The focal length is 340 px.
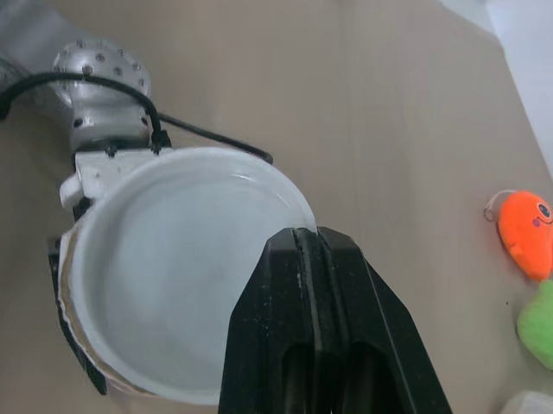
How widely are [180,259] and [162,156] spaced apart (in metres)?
0.03

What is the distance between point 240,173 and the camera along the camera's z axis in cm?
10.6

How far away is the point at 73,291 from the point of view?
81 mm

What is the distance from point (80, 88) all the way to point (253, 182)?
0.16 meters

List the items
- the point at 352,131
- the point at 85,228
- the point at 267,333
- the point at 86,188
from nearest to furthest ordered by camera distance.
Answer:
the point at 267,333 < the point at 85,228 < the point at 86,188 < the point at 352,131

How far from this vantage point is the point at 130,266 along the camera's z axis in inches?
3.69

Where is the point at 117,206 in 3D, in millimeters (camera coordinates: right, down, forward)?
(-44, 0, 92)

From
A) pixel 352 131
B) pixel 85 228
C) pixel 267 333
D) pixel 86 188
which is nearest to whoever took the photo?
pixel 267 333

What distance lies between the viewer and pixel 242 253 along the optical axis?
0.10m

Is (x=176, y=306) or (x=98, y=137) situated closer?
(x=176, y=306)

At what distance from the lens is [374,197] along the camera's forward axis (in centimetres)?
34.9

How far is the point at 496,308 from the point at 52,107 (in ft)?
1.47

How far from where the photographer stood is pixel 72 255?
83 millimetres

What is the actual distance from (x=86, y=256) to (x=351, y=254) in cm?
6.5

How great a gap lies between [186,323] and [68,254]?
0.116 feet

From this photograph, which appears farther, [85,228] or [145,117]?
[145,117]

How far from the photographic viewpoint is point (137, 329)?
0.09 metres

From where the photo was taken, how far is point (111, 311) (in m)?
0.09

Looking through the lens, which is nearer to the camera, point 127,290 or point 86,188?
point 127,290

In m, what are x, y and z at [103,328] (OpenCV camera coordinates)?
(-0.043, 0.030, 0.083)

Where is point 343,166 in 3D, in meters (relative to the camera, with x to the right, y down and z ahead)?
(0.067, -0.042, 0.347)

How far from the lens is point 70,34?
0.22 metres

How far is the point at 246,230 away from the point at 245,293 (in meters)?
0.04
